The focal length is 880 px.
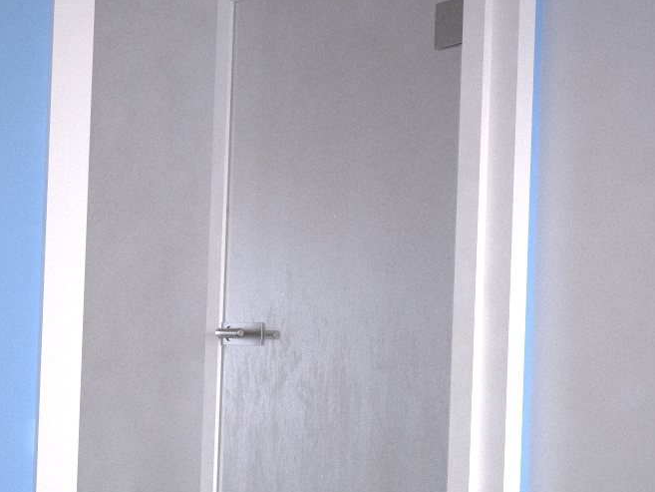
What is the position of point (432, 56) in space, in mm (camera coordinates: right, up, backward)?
(235, 420, -2021)

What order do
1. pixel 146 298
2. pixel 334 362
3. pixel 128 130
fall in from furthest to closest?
1. pixel 128 130
2. pixel 146 298
3. pixel 334 362

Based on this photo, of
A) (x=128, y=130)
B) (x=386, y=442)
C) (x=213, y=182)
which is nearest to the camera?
(x=386, y=442)

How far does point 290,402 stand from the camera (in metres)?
2.23

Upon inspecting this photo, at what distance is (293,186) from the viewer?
231 centimetres

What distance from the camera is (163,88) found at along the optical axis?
3.17m

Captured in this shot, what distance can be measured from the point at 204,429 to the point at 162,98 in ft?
4.15

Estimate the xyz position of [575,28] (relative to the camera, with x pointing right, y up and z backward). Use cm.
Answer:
(52, 45, -188)

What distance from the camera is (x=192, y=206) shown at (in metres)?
2.96

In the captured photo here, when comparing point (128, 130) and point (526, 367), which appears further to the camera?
point (128, 130)

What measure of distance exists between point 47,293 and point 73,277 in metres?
0.04

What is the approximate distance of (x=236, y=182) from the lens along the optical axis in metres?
2.48

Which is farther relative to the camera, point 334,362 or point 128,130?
point 128,130

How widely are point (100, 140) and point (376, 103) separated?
66.7 inches

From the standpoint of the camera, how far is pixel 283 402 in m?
2.25

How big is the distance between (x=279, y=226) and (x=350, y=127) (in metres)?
0.33

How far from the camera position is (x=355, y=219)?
2.14 meters

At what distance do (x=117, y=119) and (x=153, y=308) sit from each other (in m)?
0.78

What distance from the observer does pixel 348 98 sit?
2.20 metres

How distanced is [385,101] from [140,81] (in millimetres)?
1462

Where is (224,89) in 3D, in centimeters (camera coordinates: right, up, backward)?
(-28, 43, -254)

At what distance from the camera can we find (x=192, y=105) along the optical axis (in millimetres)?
3012
